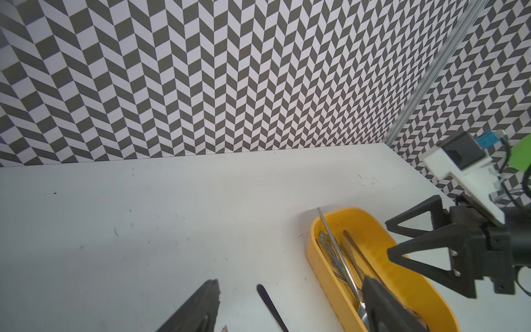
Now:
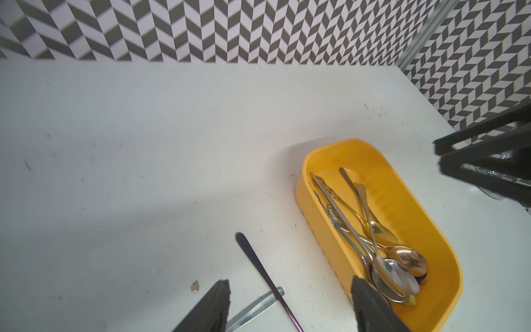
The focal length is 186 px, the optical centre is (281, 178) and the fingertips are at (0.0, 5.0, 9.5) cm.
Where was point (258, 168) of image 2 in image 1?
[272, 230]
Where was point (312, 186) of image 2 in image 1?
[319, 243]
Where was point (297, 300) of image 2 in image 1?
out of view
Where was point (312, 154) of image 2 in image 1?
[318, 219]
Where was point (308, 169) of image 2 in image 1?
[315, 231]
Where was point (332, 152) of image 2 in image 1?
[335, 217]
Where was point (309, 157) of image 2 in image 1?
[315, 221]
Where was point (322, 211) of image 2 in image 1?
[328, 265]
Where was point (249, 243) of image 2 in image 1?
[268, 293]
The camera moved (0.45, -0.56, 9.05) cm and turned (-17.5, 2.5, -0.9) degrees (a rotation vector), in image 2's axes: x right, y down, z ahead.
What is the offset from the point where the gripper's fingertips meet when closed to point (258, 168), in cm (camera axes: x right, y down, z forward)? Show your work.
Same point in image 1: (272, 230)
Lens distortion: small
Corrected for the turn = (272, 230) rotated by (17.5, -2.5, 0.9) degrees = (264, 172)
Disparity in x = 264 - 258 = 6 px, too small to triangulate
Estimated depth ~ 31.7 cm
Right of the camera = (x - centre x) * depth / focal length = (258 - 281) * 31.7 / 186 = -3.9 cm
Down from the camera = (y - centre y) * depth / focal length = (168 - 178) * 31.7 / 186 = -1.7 cm
Offset = (right, down, depth) - fingertips = (-3.9, -1.7, 31.7) - (0.0, 5.0, 9.5) = (-3.9, -6.7, 22.2) cm
Would closing now pinch that exact spot? no
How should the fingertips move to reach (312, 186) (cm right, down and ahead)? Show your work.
Same point in image 1: (319, 243)
Lens distortion: small
Corrected for the turn = (319, 243) rotated by (17.5, -2.5, 0.9) degrees = (308, 184)
Disparity in x = 308 - 312 = -4 px, too small to triangulate
Estimated depth ~ 32.4 cm
Right of the camera ~ 5.4 cm
Down from the camera ~ 1.2 cm
Offset = (right, down, depth) - fingertips = (5.4, 1.2, 32.4) - (0.0, 5.0, 9.5) = (5.4, -3.8, 22.9) cm
Would closing now pinch that exact spot? no
